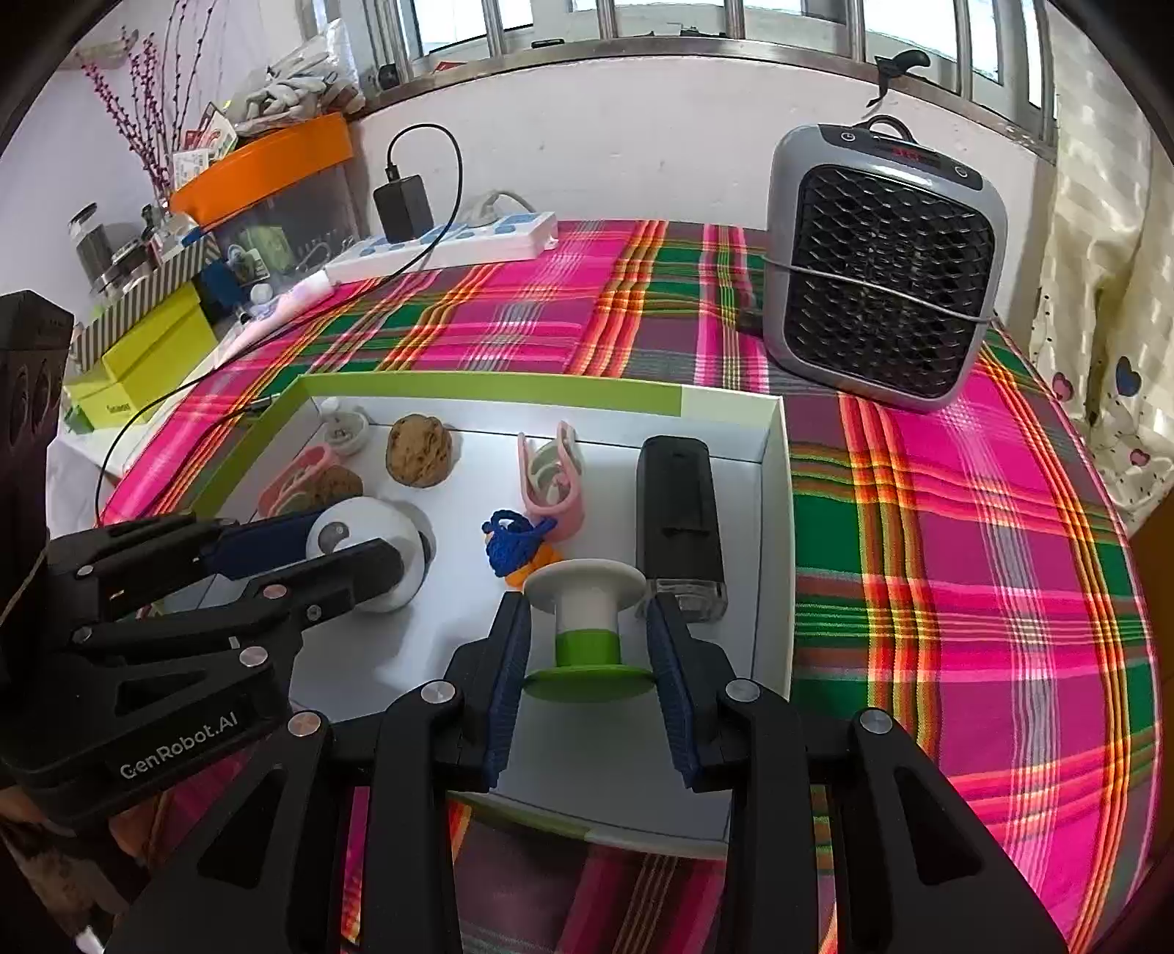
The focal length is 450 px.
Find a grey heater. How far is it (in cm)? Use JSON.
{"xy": [886, 240], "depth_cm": 13.4}
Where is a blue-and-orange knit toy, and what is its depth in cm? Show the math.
Pixel: (515, 548)
Endpoints: (486, 553), (547, 543)
Size in pixels = sqrt((547 - 486)^2 + (553 - 543)^2) = 62 px
Real size: about 2.0 cm
Distance from the camera = focal length * real size / size in pixels = 450 * 2.0 / 62 = 14.5 cm
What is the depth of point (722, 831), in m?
0.095
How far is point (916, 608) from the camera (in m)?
0.127
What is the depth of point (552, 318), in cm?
27.1
